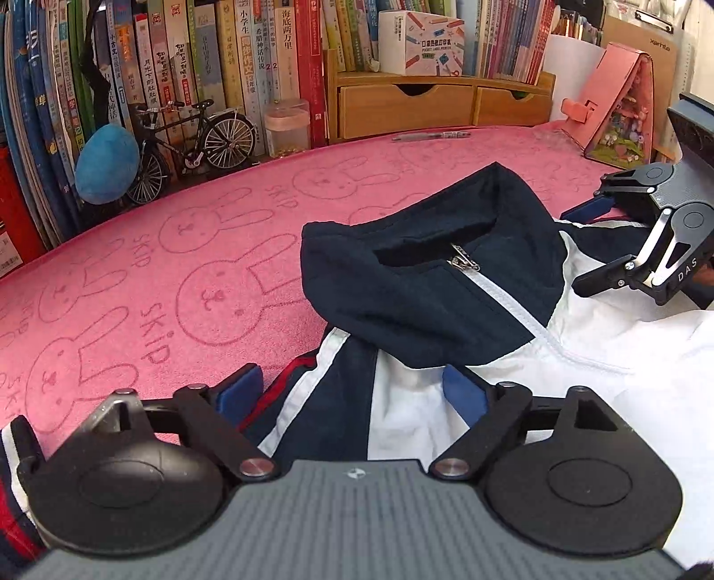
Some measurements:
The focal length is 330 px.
nearer to lens (the surface at column 193, row 142 / the rough pink terry cloth at column 188, row 250):
the rough pink terry cloth at column 188, row 250
distance the rough pink terry cloth at column 188, row 250 to the surface at column 451, row 132:
15in
extra camera distance the surface at column 559, row 100 compared to the surface at column 112, row 350:
13in
the surface at column 367, row 413 observed depth:
5in
the surface at column 451, row 132 distance from viewpoint:
17in
distance camera to the surface at column 219, row 188:
12in
the surface at column 119, row 184 camera range:
10in
